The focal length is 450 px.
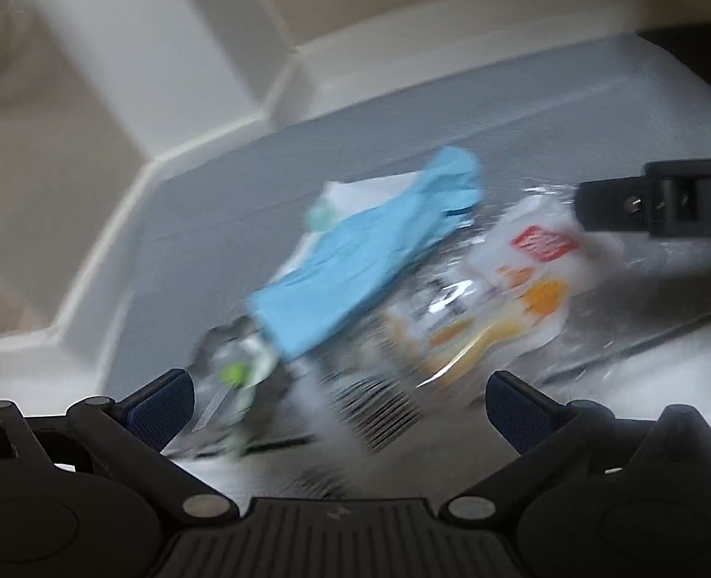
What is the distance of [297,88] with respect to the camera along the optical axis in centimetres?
47.5

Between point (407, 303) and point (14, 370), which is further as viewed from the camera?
point (14, 370)

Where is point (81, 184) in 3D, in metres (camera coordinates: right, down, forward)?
(-0.266, -0.099, 0.379)

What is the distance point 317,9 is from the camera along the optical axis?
465 mm

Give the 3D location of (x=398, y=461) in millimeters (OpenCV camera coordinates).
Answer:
(21, 85, 213)

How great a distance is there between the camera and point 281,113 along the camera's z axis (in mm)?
457

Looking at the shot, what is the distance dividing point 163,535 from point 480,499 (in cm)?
4.8

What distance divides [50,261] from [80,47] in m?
0.22

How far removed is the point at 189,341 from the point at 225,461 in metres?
0.11

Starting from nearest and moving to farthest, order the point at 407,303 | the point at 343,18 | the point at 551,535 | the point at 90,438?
the point at 551,535
the point at 90,438
the point at 407,303
the point at 343,18

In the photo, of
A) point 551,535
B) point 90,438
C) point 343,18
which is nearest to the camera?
point 551,535

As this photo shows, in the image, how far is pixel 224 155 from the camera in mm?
445

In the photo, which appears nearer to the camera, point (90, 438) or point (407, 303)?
point (90, 438)

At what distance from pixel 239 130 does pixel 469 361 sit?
0.33 metres

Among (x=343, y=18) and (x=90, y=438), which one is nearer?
(x=90, y=438)

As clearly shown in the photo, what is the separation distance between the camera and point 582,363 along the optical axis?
0.699 feet

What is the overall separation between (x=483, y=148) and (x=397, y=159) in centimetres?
7.5

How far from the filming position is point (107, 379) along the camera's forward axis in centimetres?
34.4

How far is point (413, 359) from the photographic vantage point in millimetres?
244

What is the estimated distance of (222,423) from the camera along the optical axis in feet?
0.87

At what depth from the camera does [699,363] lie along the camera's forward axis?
0.18m

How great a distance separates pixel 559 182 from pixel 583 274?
91 millimetres

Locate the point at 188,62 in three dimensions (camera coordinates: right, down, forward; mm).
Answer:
(-155, -210, 368)
